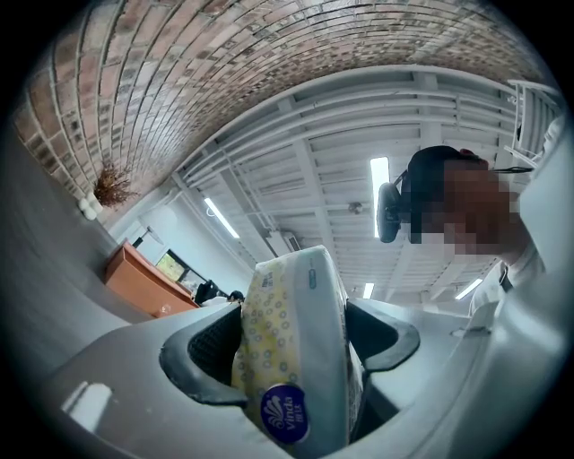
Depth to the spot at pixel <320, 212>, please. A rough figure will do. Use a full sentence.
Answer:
Measured from the camera, the spot at pixel <320, 212> is 234 cm away.
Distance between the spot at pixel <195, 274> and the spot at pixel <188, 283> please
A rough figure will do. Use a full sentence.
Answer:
In the real scene, the spot at pixel <195, 274> and the spot at pixel <188, 283> are separated by 32 cm, point to point.
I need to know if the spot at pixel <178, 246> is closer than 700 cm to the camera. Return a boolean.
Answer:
true
